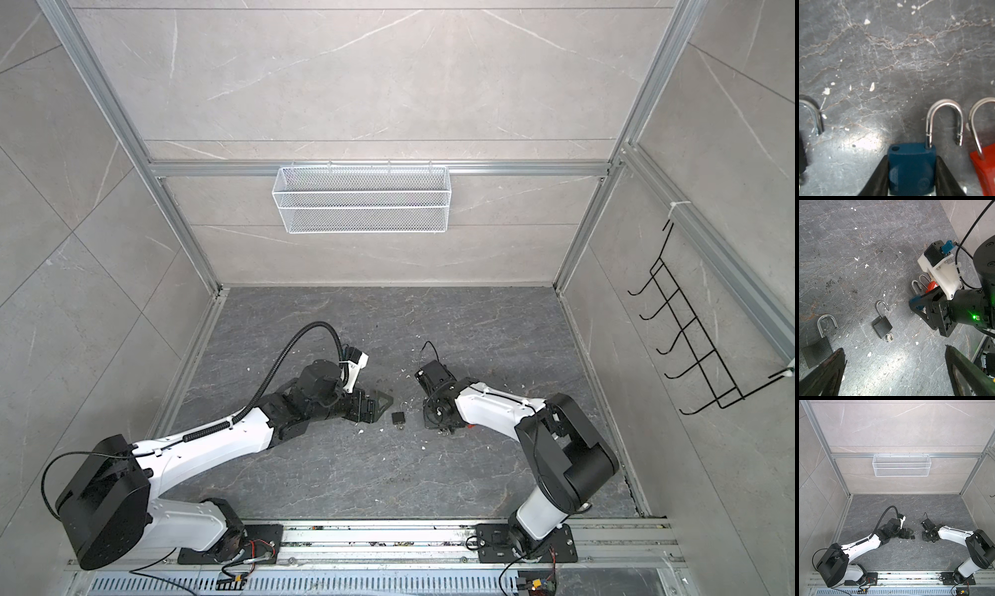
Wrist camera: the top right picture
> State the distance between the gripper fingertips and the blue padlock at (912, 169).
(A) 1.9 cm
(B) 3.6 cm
A
